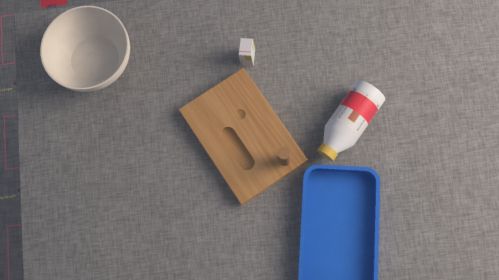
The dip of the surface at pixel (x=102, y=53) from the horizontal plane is 0°.
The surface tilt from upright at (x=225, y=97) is 90°.
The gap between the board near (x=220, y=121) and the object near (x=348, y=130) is 2.0 cm.
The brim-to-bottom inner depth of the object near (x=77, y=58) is 5.7 cm.
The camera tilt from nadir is 14°.
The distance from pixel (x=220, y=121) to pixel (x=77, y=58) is 27.0 cm.
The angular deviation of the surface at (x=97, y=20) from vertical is 30°.
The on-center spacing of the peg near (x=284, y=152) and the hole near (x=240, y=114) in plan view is 10.3 cm.
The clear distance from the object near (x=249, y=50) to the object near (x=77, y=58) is 17.5 cm.
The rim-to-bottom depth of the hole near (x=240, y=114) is 0.4 cm.
